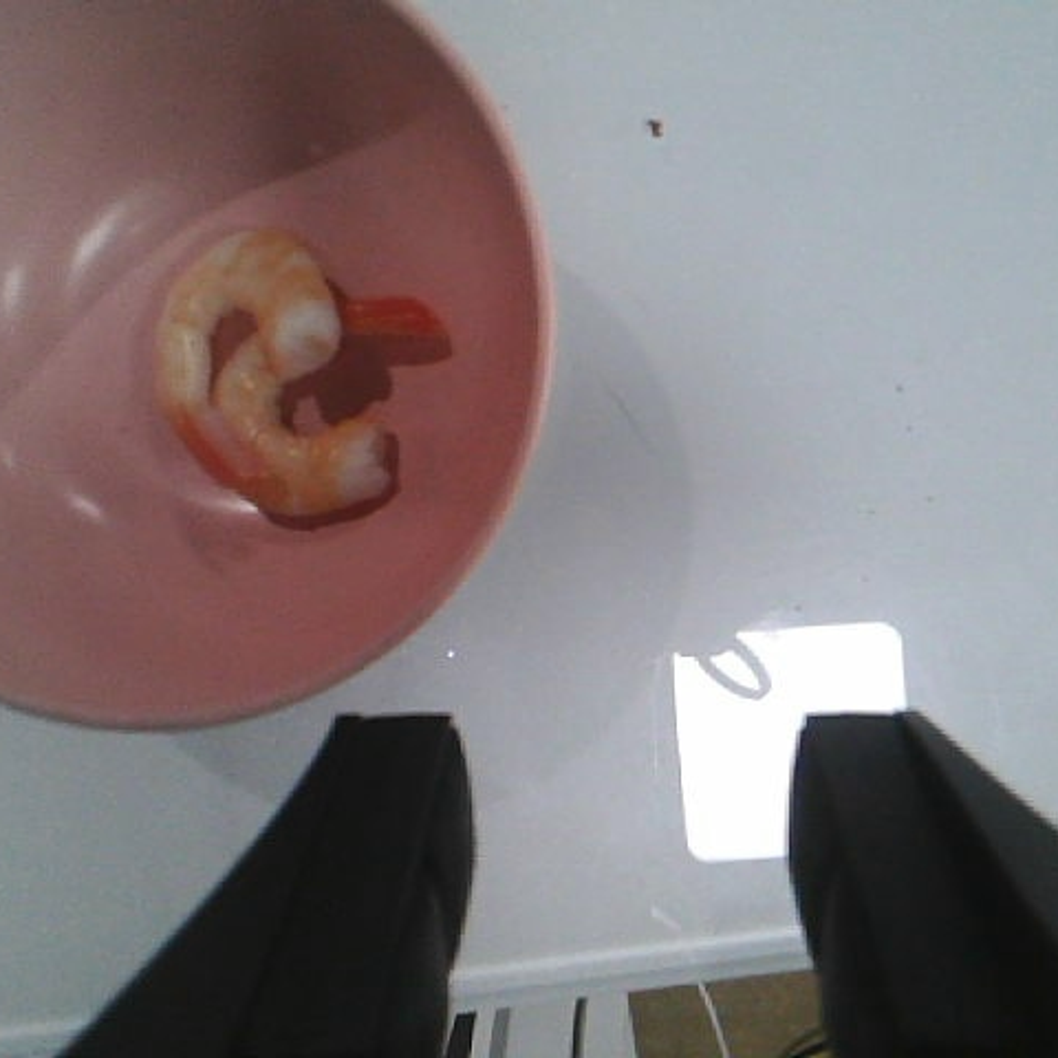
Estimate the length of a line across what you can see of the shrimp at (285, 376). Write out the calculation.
Physical span ~ 4.6 cm
Endpoints: (229, 486), (334, 285)
Span in pixels = sqrt((334 - 229)**2 + (486 - 285)**2) = 227 px
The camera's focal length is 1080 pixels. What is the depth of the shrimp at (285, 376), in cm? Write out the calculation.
Distance = focal length * physical span / span in pixels = 1080 * 4.6 / 227 = 21.9 cm
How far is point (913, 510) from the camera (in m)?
0.240
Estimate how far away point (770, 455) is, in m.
0.239
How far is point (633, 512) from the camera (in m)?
0.238
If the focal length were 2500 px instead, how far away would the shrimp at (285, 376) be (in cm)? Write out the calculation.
Distance = focal length * physical span / span in pixels = 2500 * 4.6 / 227 = 50.7 cm
